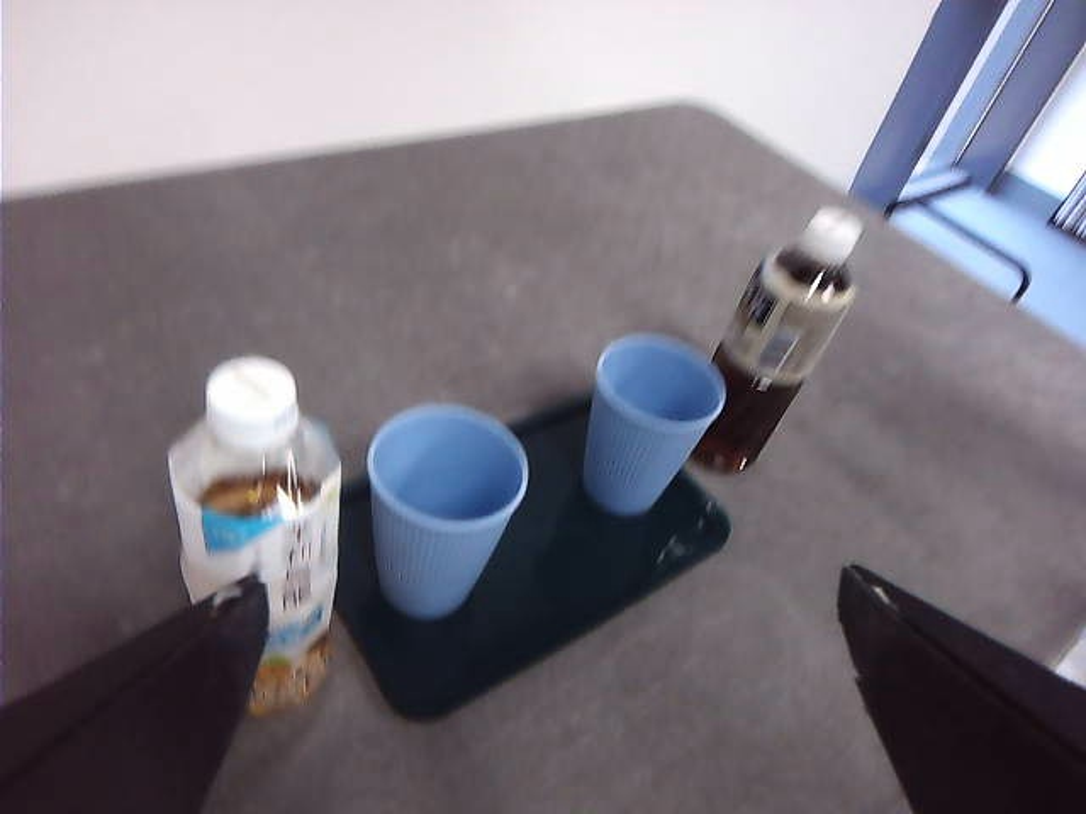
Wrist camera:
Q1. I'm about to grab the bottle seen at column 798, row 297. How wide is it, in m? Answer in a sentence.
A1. From the image, the width of the bottle seen at column 798, row 297 is estimated at 0.065 m.

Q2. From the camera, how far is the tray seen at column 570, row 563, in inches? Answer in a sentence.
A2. The range from the camera to the tray seen at column 570, row 563 is 20.0 in.

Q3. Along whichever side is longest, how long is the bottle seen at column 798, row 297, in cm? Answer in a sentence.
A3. The longest measurement of the bottle seen at column 798, row 297 is around 21.5 cm.

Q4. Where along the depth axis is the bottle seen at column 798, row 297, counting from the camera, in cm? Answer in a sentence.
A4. The bottle seen at column 798, row 297 sits 50.2 cm from the camera.

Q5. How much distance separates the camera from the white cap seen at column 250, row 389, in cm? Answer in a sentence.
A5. The camera is separated from the white cap seen at column 250, row 389 by 28.1 cm.

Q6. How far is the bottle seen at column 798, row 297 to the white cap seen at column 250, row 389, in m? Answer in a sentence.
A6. The distance of the bottle seen at column 798, row 297 from the white cap seen at column 250, row 389 is about 0.354 m.

